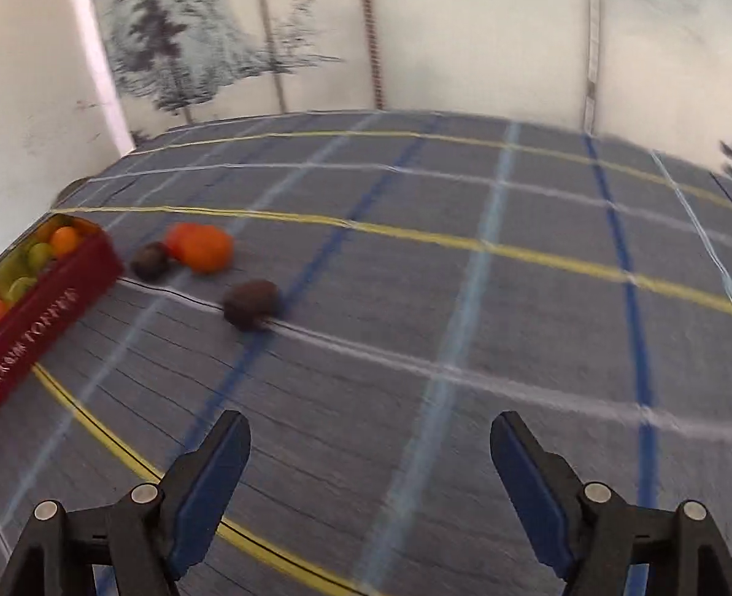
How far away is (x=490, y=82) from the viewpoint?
70.9 centimetres

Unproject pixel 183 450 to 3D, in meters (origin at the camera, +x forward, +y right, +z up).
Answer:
(0.159, -0.090, -0.074)

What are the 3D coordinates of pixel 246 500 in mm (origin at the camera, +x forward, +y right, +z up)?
(139, -52, -86)

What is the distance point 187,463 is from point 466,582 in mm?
106

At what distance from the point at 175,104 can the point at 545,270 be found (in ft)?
5.370

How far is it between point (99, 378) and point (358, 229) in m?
0.216

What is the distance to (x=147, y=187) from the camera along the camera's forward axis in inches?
17.83

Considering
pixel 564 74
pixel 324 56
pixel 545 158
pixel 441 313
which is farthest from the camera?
pixel 324 56

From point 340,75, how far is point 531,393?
0.986 m

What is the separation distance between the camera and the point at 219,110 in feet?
4.149

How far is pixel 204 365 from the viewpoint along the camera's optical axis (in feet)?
0.655

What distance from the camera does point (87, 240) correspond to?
0.815 feet

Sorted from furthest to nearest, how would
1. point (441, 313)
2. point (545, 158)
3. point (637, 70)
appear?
point (637, 70) > point (545, 158) > point (441, 313)

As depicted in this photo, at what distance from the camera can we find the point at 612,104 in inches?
23.59

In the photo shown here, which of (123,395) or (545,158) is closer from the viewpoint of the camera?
(123,395)

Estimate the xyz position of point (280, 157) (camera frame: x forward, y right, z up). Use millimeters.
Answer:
(434, -105, 172)

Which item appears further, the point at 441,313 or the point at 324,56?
the point at 324,56

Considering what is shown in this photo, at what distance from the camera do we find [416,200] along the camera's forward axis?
12.13 inches

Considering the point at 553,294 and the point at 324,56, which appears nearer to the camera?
the point at 553,294

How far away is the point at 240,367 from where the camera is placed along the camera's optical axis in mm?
196

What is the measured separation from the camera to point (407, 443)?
0.154 meters

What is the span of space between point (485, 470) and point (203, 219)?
323 millimetres

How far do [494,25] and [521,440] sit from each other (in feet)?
2.758
